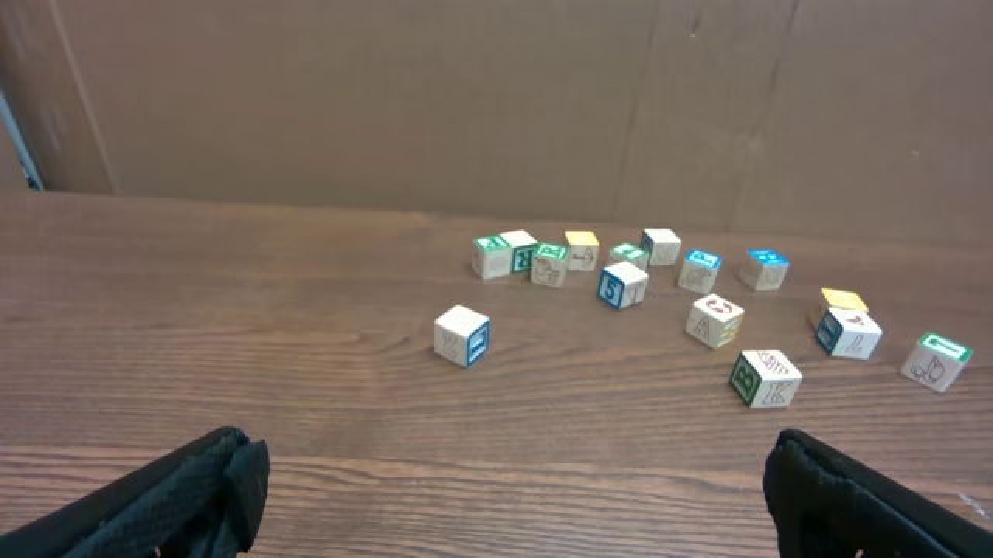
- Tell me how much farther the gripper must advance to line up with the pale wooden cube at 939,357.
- 24.4 cm
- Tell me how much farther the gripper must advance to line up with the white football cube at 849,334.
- 27.2 cm
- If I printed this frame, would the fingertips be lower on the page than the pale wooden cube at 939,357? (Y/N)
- Y
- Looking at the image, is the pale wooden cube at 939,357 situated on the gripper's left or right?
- right
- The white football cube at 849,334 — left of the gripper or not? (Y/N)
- N
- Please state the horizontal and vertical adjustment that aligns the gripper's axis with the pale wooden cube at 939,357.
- 33.5 cm to the right / 14.7 cm down
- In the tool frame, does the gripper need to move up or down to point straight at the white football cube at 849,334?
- down
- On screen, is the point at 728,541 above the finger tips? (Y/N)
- N
